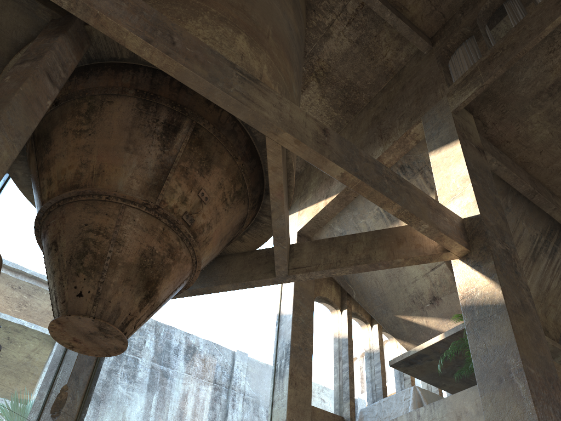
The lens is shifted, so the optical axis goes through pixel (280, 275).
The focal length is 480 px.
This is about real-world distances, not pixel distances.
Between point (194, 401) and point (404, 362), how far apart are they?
140 ft

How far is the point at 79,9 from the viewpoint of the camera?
4.49m

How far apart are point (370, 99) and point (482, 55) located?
130 inches

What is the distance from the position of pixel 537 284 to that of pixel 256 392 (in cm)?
4585

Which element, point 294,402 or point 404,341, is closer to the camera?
point 294,402

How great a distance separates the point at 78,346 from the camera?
5.30 meters

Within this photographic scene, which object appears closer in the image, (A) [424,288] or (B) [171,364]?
(A) [424,288]

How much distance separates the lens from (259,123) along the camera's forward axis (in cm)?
530

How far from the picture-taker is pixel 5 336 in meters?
39.2

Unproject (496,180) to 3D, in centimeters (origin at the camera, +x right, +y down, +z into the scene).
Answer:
(452, -199, 1008)

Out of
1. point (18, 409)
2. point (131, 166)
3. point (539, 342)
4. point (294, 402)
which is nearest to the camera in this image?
point (131, 166)

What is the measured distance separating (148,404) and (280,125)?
46133 millimetres

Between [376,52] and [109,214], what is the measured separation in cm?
784

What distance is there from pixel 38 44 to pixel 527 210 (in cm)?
975

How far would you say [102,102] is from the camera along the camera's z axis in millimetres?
5440

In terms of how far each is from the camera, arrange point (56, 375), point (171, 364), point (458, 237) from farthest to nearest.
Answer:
1. point (171, 364)
2. point (56, 375)
3. point (458, 237)

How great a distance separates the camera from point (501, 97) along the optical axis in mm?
8768

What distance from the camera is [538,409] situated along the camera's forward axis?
5.01 meters

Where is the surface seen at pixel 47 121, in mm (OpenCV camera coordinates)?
(-2751, -1819, 5682)

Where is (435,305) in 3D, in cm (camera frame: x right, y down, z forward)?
(318, 61, 988)

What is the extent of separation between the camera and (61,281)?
5.06 meters

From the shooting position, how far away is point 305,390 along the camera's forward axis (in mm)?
9429

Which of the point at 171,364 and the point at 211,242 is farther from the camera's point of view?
the point at 171,364
